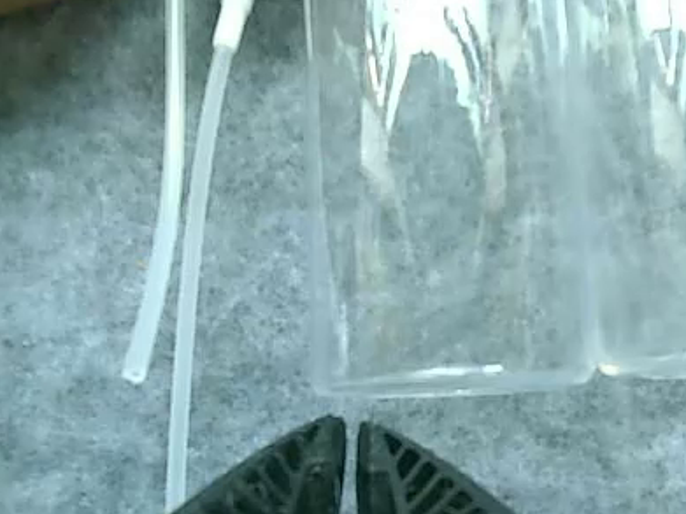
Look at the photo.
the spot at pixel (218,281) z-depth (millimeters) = 144
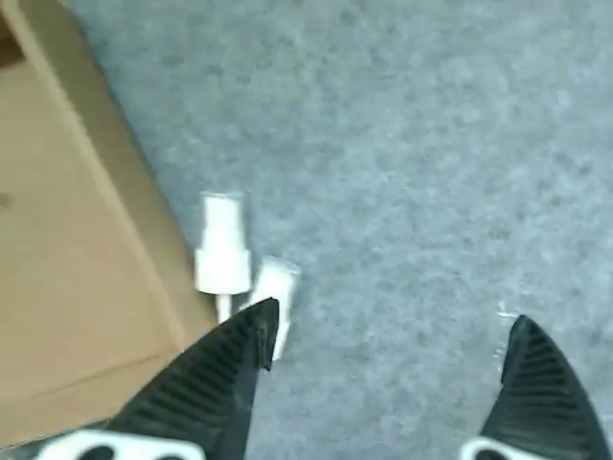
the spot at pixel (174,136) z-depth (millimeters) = 183
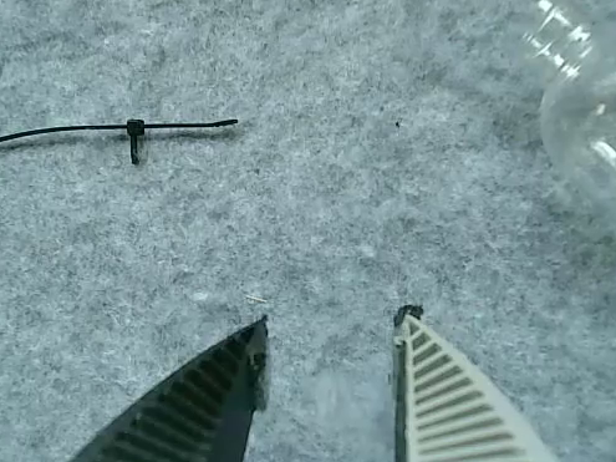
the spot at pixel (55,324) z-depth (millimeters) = 184
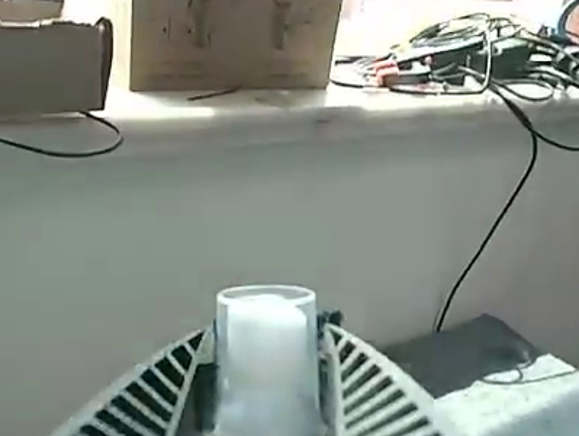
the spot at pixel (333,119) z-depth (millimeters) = 487
